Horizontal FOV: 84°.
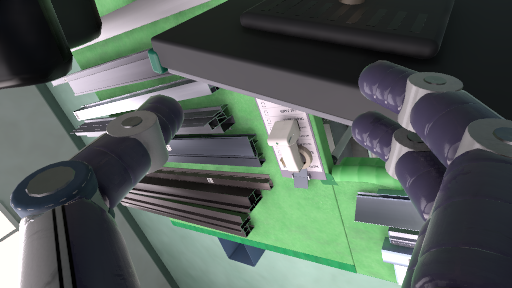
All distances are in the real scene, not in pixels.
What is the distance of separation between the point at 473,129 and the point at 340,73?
0.152 meters

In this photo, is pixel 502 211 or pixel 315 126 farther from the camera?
pixel 315 126

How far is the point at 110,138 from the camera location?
0.098 meters

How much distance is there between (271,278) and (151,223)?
2.117m

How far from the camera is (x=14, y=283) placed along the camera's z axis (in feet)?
11.116

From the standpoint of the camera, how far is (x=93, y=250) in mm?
61

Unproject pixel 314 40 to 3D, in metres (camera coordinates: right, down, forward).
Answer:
(0.053, -0.095, 0.260)

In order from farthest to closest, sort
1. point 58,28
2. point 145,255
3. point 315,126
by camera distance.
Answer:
point 145,255, point 315,126, point 58,28

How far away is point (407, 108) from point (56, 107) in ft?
15.163

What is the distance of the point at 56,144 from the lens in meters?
3.797

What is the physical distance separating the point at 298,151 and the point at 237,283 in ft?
11.512

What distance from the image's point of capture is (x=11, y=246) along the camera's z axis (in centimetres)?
337.2

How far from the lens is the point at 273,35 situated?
10.77 inches

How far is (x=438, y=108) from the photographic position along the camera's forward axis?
83 mm

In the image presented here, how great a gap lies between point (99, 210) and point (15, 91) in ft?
14.791

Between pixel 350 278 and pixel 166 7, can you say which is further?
pixel 350 278

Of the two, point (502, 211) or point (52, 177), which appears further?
point (52, 177)

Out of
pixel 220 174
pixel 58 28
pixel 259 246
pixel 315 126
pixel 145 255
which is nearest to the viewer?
pixel 58 28

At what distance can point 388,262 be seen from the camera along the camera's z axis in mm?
838

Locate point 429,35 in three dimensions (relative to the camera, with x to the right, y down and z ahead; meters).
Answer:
(0.133, -0.083, 0.217)

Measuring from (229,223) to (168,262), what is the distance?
14.102ft

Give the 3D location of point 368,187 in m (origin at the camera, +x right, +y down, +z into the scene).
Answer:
(0.319, 0.123, 0.807)

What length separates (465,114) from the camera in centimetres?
7.6
